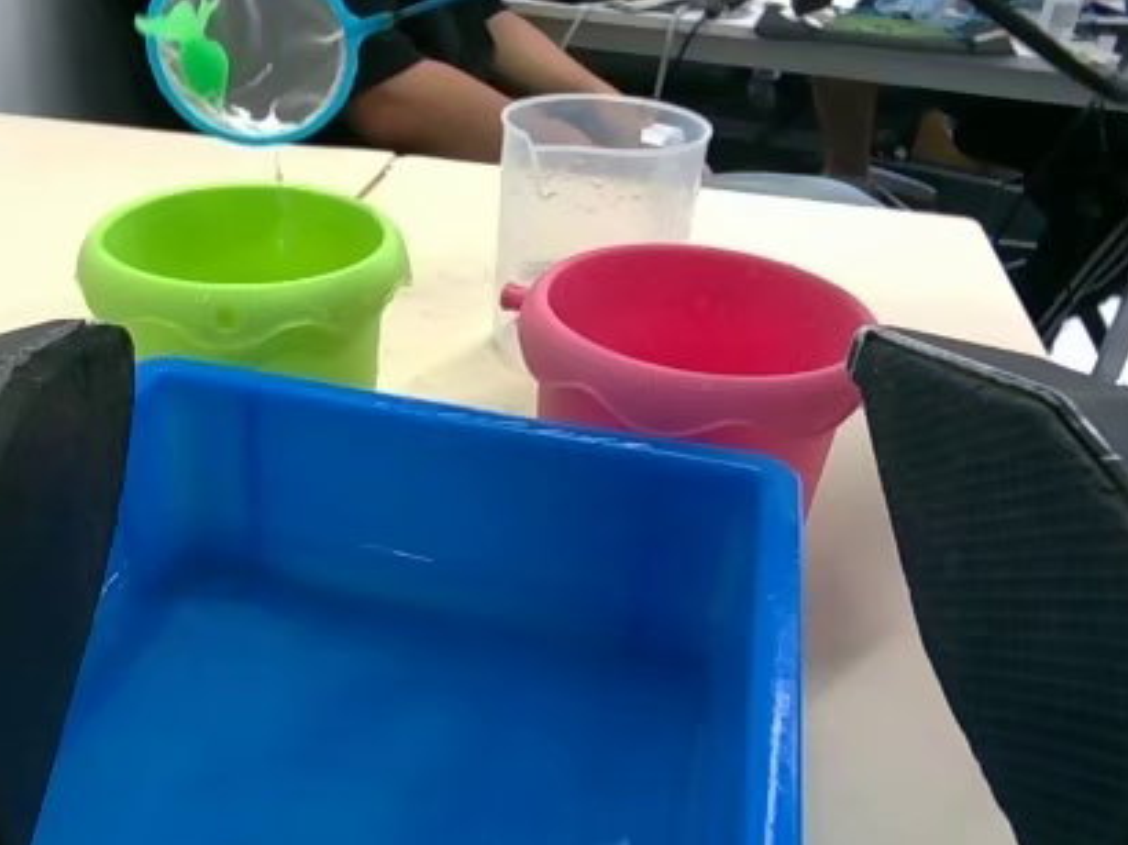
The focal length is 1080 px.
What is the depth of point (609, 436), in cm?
28.5
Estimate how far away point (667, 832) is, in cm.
25.1
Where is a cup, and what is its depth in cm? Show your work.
Pixel: (601, 194)
Endpoints: (498, 226), (685, 235)
Apparent size = √((685 - 498)² + (235 - 226)²) = 187 px
Real size ≈ 7.4 cm
Depth = focal length × real size / apparent size = 1080 × 7.4 / 187 = 42.7 cm
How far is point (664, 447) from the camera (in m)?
0.282
